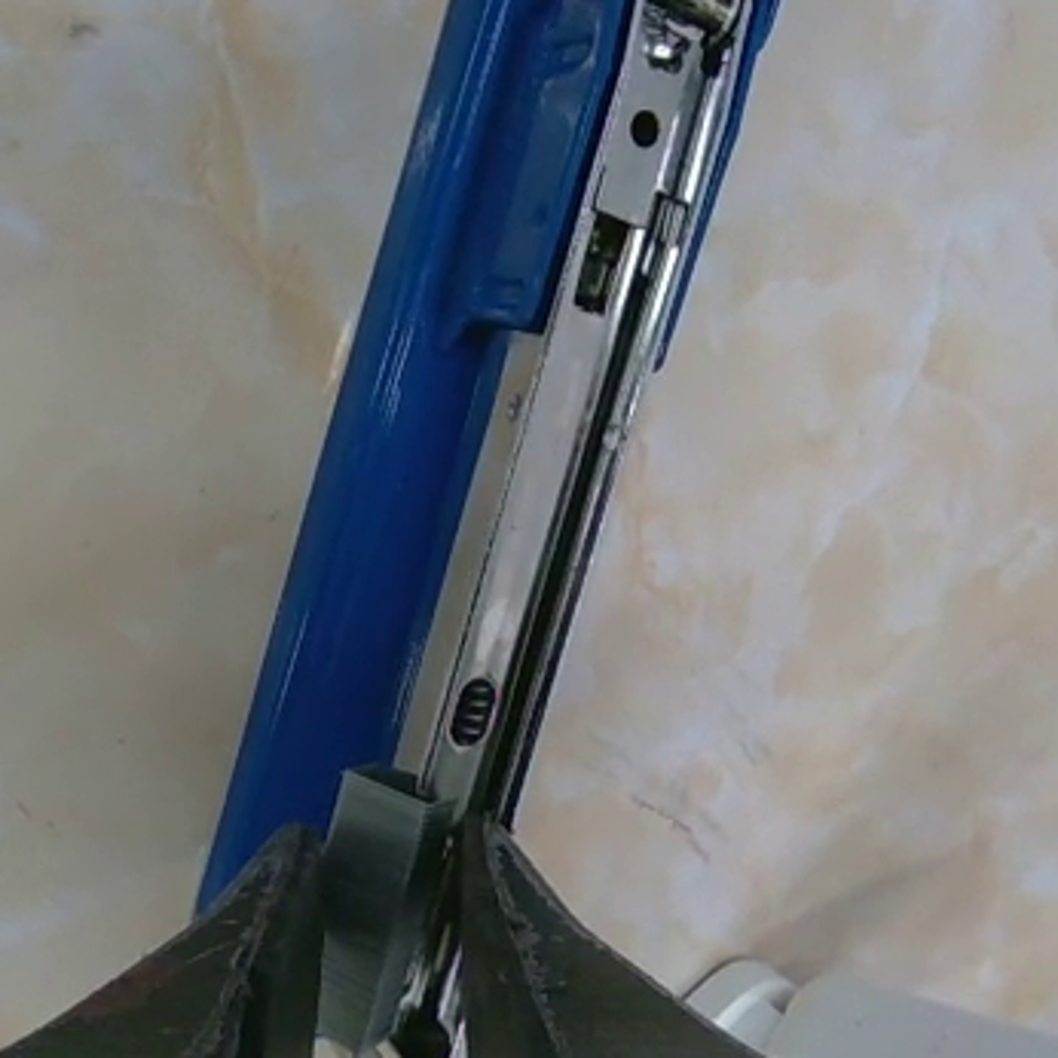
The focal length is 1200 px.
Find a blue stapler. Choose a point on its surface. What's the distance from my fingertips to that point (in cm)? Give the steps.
Where the fingertips would meet: at (391, 846), depth ≈ 14.9 cm
Blue stapler: at (594, 59), depth ≈ 13.1 cm
Ahead = object depth - fingertip depth = 13.1 - 14.9 = -1.8 cm
Right of the fingertips ≈ 2.3 cm
Down from the fingertips ≈ -8.9 cm
Total distance = √(ahead² + right² + down²) = √((-1.8)² + 2.3² + (-8.9)²) = 9.4 cm
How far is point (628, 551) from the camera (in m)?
0.18
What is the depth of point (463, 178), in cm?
14.4
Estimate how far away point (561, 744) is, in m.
0.19
